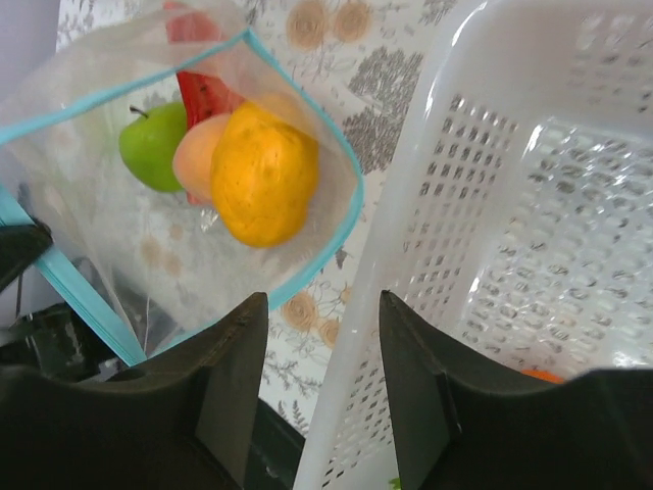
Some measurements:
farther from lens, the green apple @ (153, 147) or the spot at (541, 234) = green apple @ (153, 147)
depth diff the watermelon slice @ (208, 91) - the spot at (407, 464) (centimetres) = 21.9
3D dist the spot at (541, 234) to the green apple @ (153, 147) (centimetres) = 30.1
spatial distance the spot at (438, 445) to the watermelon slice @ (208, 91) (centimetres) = 31.5
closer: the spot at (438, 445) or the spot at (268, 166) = spot at (438, 445)
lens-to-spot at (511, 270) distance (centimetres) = 26.0
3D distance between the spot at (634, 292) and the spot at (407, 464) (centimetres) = 20.4
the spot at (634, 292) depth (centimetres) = 22.7
